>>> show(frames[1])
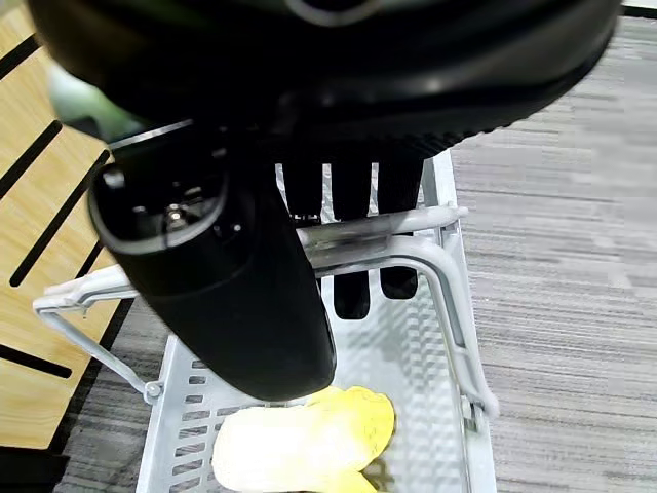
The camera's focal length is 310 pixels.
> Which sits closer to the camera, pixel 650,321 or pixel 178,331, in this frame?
Pixel 178,331, I think.
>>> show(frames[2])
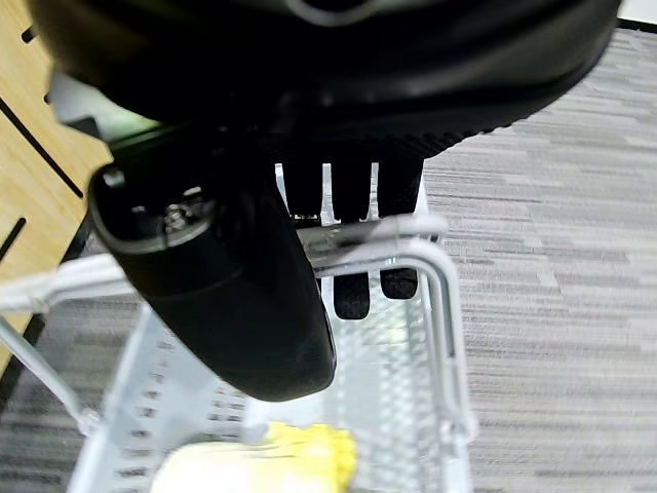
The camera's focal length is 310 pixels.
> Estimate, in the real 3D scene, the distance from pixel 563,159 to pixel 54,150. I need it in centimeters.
Close to 131.5 centimeters.
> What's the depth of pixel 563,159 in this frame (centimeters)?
Maybe 96.1 centimeters.
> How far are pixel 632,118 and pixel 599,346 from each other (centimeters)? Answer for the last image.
It's about 99.1 centimeters.
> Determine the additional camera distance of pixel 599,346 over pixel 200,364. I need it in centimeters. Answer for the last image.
That's about 32.0 centimeters.
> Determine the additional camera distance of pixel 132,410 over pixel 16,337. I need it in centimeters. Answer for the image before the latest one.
Just about 15.8 centimeters.
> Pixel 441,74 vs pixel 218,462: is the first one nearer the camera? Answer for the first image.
yep
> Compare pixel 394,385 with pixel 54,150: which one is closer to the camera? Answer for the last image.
Pixel 394,385 is in front.
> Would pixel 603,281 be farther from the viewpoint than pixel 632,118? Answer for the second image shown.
nope
